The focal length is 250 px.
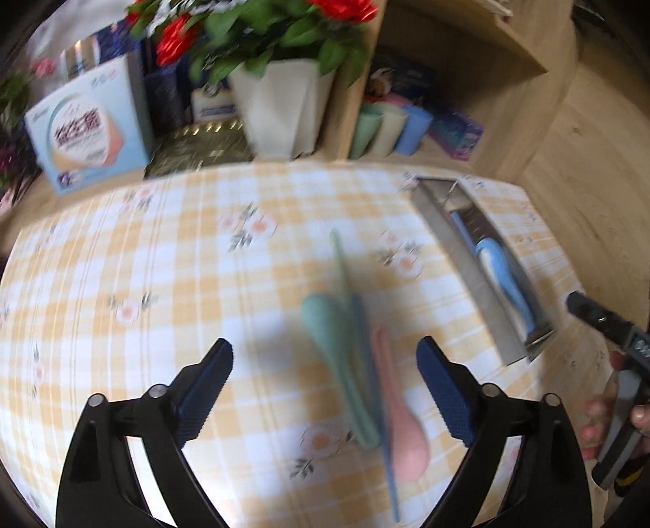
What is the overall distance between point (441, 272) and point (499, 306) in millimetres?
85

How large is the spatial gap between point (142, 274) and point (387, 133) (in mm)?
458

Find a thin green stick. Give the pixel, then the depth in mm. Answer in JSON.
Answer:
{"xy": [340, 260], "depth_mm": 267}

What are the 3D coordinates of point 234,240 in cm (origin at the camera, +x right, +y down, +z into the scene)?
(-9.7, -3.2, 26.1)

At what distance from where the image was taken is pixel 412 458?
0.159 m

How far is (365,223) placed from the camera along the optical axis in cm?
30.6

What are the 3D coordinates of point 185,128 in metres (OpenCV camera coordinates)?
(-0.315, -0.324, 0.440)

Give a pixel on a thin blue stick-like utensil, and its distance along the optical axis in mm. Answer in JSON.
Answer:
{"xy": [378, 398], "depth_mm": 189}

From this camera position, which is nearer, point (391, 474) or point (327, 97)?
point (391, 474)

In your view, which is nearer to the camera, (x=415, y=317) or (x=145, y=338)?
(x=145, y=338)

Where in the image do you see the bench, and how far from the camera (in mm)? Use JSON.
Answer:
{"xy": [142, 284], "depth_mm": 211}

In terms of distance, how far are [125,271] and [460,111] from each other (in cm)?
79.2

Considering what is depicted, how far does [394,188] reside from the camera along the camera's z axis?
36.3 centimetres

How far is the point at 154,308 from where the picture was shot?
0.659ft

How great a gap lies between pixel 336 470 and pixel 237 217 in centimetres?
27.9

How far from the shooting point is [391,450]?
0.164 m

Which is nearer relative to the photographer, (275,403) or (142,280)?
(275,403)

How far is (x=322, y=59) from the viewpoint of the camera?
0.199 meters

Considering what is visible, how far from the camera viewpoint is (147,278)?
0.711ft

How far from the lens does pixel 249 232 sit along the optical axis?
270 millimetres
